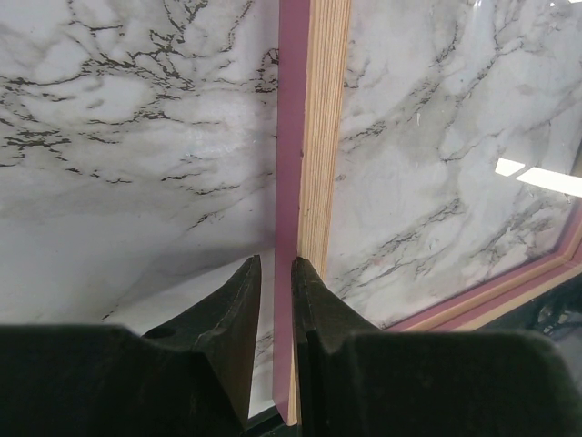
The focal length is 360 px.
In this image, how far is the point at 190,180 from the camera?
131mm

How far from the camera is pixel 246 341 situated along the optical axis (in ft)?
0.306

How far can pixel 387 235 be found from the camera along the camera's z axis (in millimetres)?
206

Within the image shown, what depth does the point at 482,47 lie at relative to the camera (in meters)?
0.176

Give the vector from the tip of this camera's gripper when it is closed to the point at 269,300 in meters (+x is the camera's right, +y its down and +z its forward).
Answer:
(-0.006, 0.021, 0.031)

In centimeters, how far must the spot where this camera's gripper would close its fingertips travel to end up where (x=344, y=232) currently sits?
5.1

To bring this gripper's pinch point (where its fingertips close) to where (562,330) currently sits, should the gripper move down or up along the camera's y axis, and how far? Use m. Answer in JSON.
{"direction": "down", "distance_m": 0.133}

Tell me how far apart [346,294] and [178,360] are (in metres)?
0.175

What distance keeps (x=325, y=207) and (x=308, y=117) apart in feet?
0.126

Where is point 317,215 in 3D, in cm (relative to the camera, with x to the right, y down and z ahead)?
(1.0, -0.3, 14.7)

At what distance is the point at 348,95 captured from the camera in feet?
0.489

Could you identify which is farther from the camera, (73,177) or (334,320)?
(73,177)

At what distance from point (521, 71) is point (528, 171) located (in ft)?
0.282

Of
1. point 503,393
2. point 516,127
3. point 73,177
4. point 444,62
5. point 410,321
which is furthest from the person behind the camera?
point 410,321

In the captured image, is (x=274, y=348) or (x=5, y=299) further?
(x=274, y=348)

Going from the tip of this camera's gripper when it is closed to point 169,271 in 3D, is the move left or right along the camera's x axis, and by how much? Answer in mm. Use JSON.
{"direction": "left", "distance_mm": 44}

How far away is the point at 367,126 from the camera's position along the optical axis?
0.530 ft

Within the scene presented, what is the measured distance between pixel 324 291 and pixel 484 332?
0.070 metres

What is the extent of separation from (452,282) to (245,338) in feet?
0.749

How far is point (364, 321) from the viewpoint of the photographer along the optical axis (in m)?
0.083

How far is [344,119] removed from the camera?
0.153 metres

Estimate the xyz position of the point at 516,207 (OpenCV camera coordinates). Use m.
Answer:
(0.173, -0.012, 0.273)

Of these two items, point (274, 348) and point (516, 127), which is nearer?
point (274, 348)

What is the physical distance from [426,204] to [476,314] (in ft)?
0.456

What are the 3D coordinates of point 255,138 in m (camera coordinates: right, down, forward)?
(-0.015, -0.032, 0.136)

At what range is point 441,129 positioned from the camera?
0.618 ft

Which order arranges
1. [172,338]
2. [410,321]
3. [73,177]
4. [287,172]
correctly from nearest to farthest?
[172,338] → [73,177] → [287,172] → [410,321]
